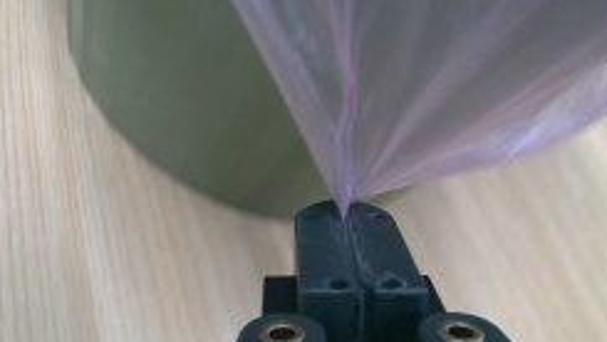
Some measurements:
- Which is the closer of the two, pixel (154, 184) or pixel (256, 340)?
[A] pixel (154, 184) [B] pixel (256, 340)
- [B] pixel (256, 340)
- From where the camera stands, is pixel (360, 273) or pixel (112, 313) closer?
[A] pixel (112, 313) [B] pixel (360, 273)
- [B] pixel (360, 273)
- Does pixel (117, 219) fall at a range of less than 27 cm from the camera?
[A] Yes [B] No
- [A] Yes
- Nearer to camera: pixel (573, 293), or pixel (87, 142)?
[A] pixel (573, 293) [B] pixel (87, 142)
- [B] pixel (87, 142)
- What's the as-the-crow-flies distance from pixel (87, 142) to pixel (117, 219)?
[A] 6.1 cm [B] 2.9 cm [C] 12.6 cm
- [B] 2.9 cm
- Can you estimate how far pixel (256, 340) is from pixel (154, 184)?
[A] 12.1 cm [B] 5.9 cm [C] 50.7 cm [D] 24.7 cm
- [A] 12.1 cm
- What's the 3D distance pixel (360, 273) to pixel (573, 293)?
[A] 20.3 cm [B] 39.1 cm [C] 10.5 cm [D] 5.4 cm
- [A] 20.3 cm
